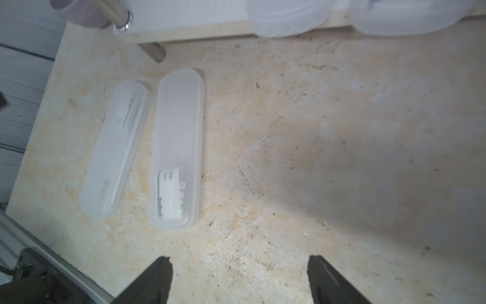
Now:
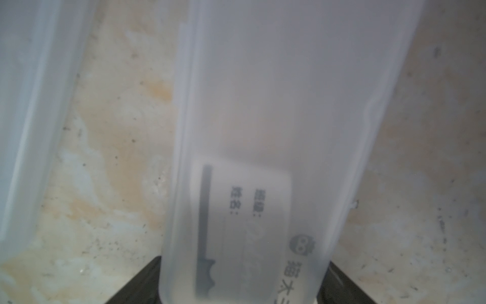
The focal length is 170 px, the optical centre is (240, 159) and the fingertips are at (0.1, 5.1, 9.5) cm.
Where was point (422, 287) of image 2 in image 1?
[247, 204]
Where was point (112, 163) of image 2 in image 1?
[141, 177]
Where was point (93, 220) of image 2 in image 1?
[134, 198]
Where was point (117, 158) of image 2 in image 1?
[142, 175]
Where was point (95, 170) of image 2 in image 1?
[136, 181]
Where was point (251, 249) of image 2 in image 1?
[170, 191]
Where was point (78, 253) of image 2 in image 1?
[129, 213]
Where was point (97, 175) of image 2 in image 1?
[136, 182]
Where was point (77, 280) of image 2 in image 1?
[127, 225]
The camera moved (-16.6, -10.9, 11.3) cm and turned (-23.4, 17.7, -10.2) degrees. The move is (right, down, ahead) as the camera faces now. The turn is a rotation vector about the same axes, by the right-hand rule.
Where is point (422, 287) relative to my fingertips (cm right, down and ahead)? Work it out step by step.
In image 1: (247, 204)
Lens distortion: small
Corrected for the turn = (247, 204) rotated by (23.4, -17.7, 10.2) degrees = (191, 129)
Parallax in x = 191 - 422 = -231 px
Pixels from centre = 191 - 240 = -49 px
Depth = (focal length · move right - pixels from centre · move ahead) / parallax = (170 · (-16.6) - (-49) · 11.3) / (-231) = (-2822 - (-553.7)) / (-231) = -2268.3 / (-231) = 9.8 cm
Right of the camera ≈ 10.6 cm
Down from the camera ≈ 6.9 cm
Offset = (right, down, depth) - fingertips = (10.6, 6.9, 9.8) - (0.1, 5.1, 9.5) = (10.5, 1.8, 0.3) cm
Is that point where the fingertips would close? no
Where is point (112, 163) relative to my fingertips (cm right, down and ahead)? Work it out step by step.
In image 1: (141, 177)
Lens distortion: small
Corrected for the turn = (141, 177) rotated by (23.4, -17.7, 10.2) degrees = (44, 68)
Parallax in y = 68 - 163 = -95 px
Pixels from centre = 68 - 159 = -91 px
Depth = (focal length · move down - pixels from centre · move ahead) / parallax = (170 · (-10.9) - (-91) · 11.3) / (-95) = (-1853 - (-1028.3)) / (-95) = -824.7 / (-95) = 8.7 cm
Right of the camera = (x - centre x) · depth / focal length = (112 - 240) · 8.7 / 170 = -6.6 cm
Down from the camera = (y - centre y) · depth / focal length = (163 - 159) · 8.7 / 170 = 0.2 cm
Offset = (right, down, depth) - fingertips = (-6.6, 0.2, 8.7) - (0.1, 5.1, 9.5) = (-6.7, -4.9, -0.8) cm
Is that point where the fingertips would close? no
